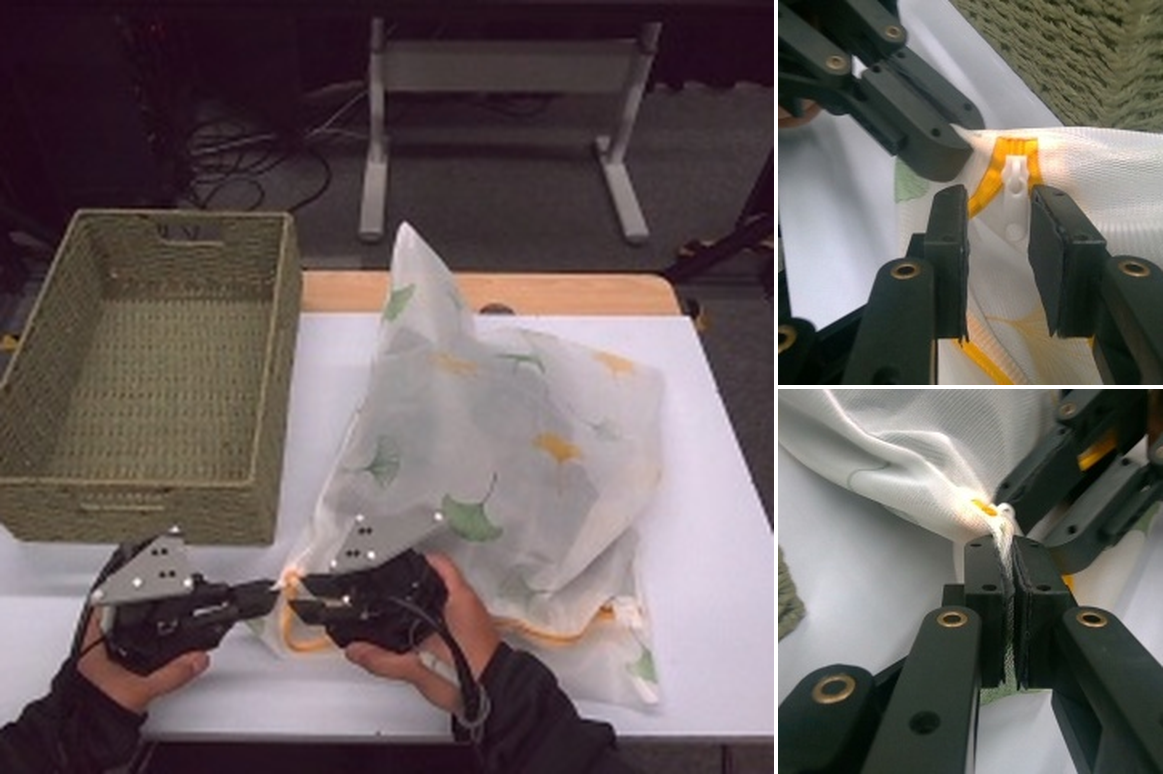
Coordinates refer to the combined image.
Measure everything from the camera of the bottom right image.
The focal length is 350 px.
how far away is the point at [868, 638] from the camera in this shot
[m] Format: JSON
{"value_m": 0.162}
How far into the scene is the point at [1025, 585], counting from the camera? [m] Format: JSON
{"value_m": 0.085}
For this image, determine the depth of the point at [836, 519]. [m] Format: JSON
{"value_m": 0.204}
